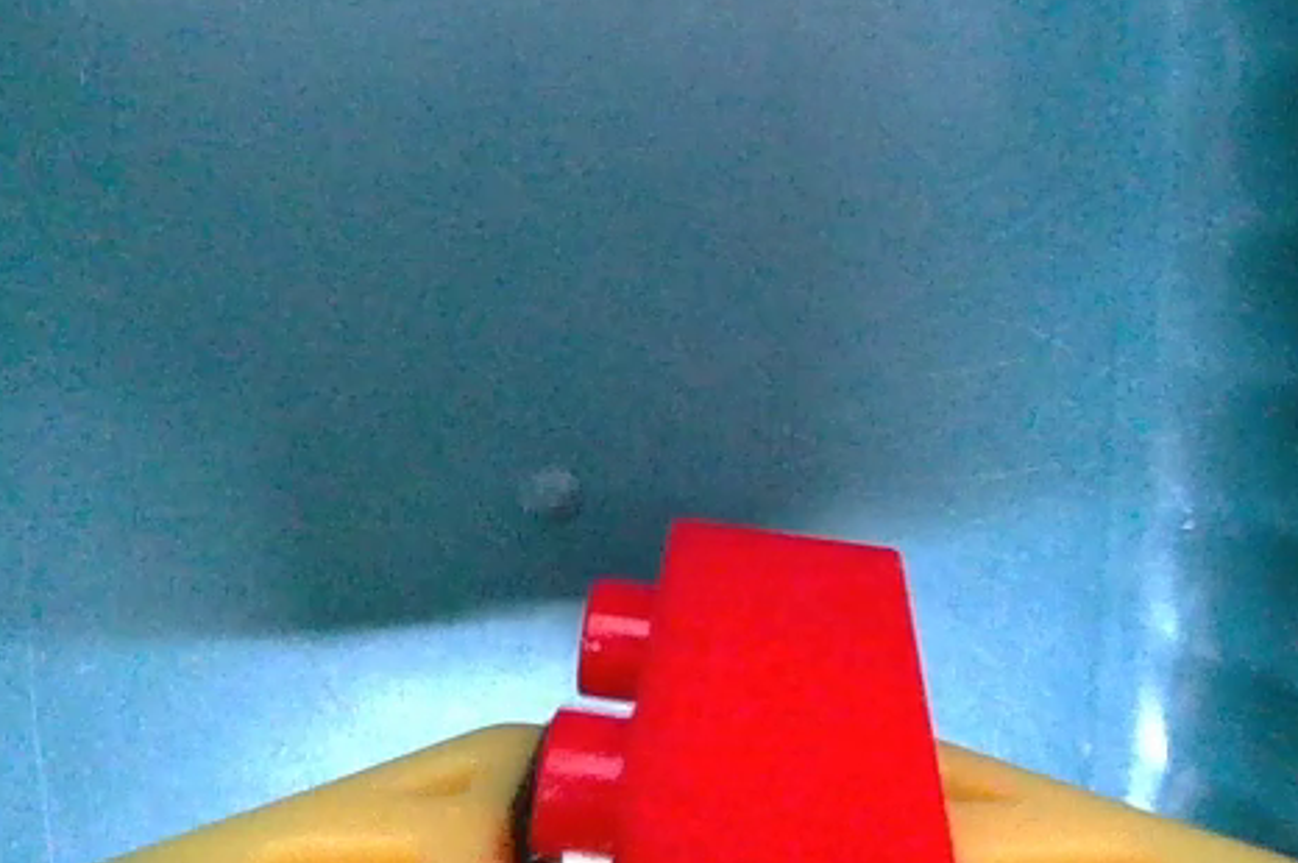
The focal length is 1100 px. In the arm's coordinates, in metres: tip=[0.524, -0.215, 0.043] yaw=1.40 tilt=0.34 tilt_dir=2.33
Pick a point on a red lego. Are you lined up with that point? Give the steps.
Red lego: pixel (772, 764)
Going straight down, the gripper lands at: (668, 684)
Gap right in the picture ≈ -0.001 m
Gap up in the picture ≈ 0.016 m (measured in the arm's xy plane; from this camera angle, the point appears below the landing spot)
Picture right, in the arm's axes = (cos(yaw), sin(yaw)) = (cos(1.40), sin(1.40)) = (0.170, 0.985)
Picture up, in the arm's axes = (-sin(yaw), cos(yaw)) = (-0.985, 0.170)
Move = gap right × picture right + gap up × picture up = -0.001 × (0.170, 0.985) + 0.016 × (-0.985, 0.170) = (-0.016, 0.002) m
Target = tip + move = (0.524, -0.215) + (-0.016, 0.002) = (0.508, -0.213) m
Length of the move = √((-0.016)² + 0.002²) = 0.016 m
Lined up (within 0.02 m)? 0.016 < 0.02, so yes
